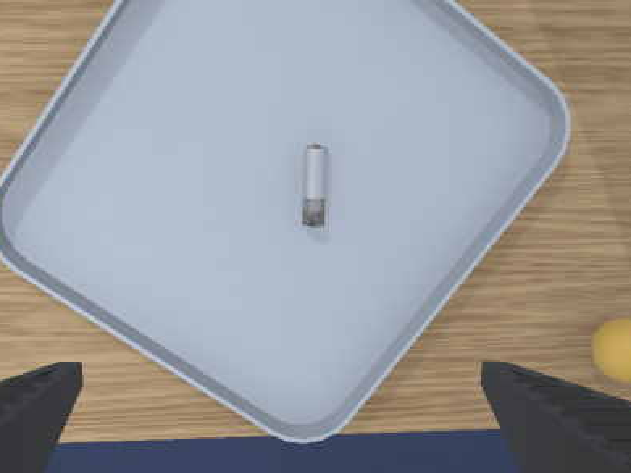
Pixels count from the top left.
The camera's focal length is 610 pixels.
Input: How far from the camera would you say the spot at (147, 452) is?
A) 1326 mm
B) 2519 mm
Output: A
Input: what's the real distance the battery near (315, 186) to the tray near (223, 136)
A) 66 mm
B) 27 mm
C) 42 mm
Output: A
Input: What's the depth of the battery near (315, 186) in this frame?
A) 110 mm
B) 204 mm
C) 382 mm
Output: C
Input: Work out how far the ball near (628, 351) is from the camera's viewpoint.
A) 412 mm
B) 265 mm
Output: A
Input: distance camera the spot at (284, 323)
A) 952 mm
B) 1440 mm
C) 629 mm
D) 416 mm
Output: D
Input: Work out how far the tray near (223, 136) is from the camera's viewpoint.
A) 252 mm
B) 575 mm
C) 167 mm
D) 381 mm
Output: D
